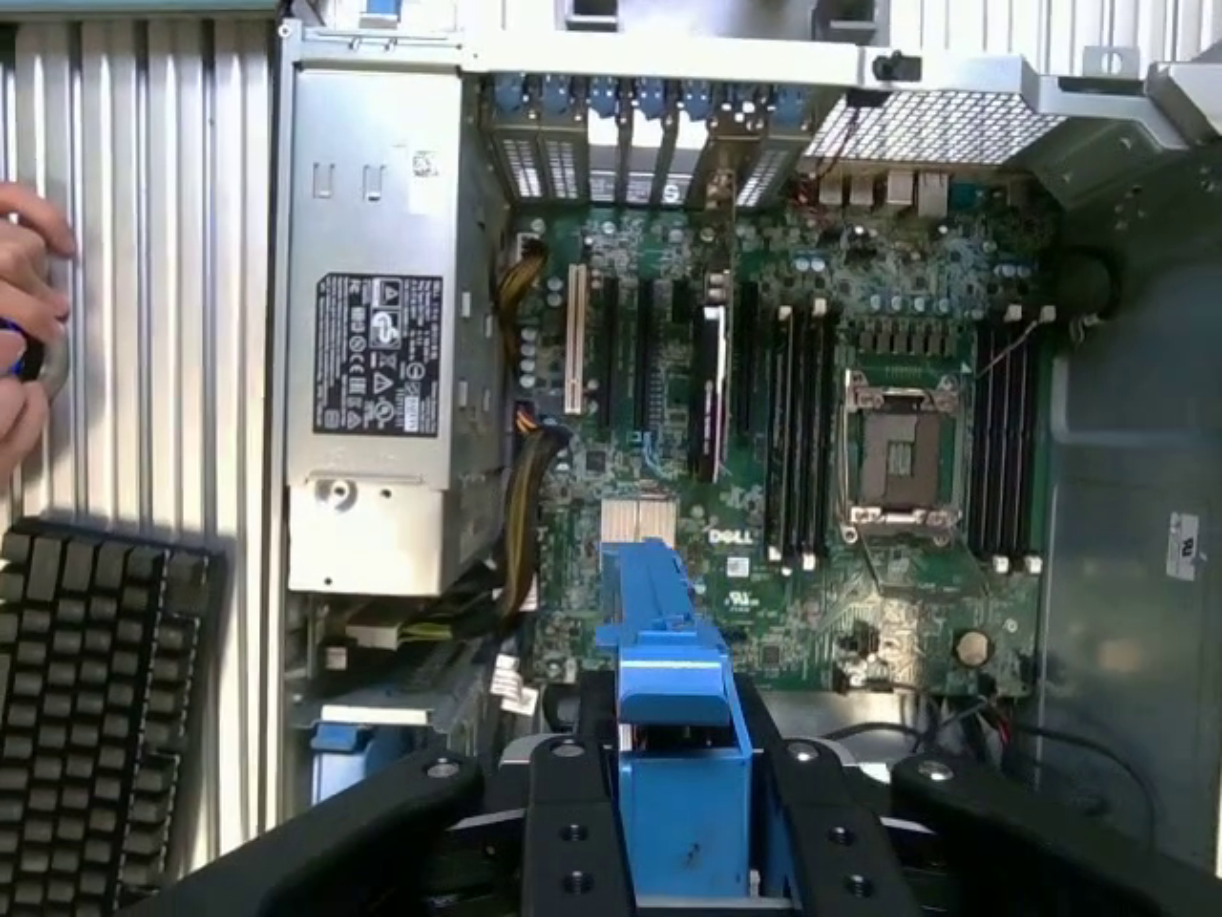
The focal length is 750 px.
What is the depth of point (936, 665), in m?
0.459
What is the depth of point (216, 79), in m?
0.462
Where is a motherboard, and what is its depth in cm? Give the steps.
Position in the image: (799, 392)
Endpoints: (775, 689), (786, 211)
Apparent span = sqrt((786 - 775)^2 + (689 - 211)^2) = 478 px
True span ≈ 28.9 cm
Distance = focal length * true span / apparent span = 750 * 28.9 / 478 = 45.3 cm
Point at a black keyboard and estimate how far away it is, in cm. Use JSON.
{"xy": [107, 616], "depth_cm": 43.8}
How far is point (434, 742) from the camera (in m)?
0.321
